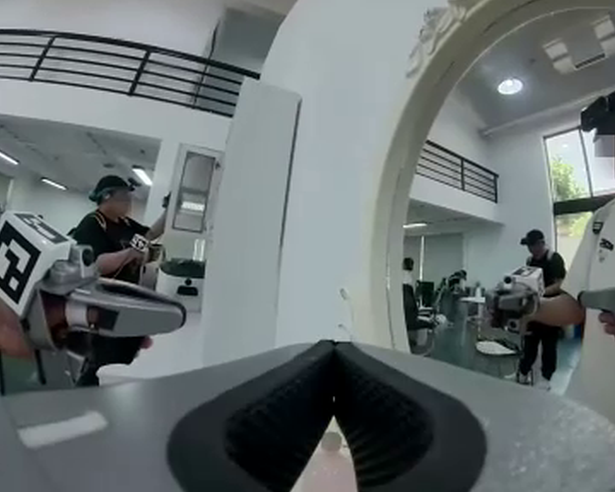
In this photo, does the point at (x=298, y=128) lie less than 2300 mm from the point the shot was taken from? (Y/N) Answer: Y
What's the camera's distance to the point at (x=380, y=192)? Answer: 371 mm
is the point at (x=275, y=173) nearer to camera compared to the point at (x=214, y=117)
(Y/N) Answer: Y
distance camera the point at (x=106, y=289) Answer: 228 mm
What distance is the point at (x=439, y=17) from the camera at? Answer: 239 mm
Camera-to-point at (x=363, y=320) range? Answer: 382 mm
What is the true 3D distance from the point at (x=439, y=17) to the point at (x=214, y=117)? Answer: 3272 mm
